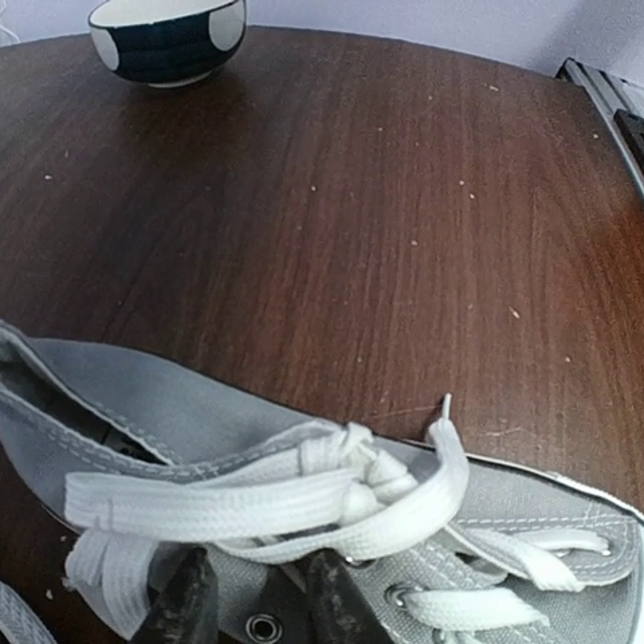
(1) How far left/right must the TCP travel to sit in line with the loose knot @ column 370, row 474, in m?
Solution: 0.023 m right.
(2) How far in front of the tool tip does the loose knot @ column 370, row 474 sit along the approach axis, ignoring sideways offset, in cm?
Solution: 0.9 cm along the approach axis.
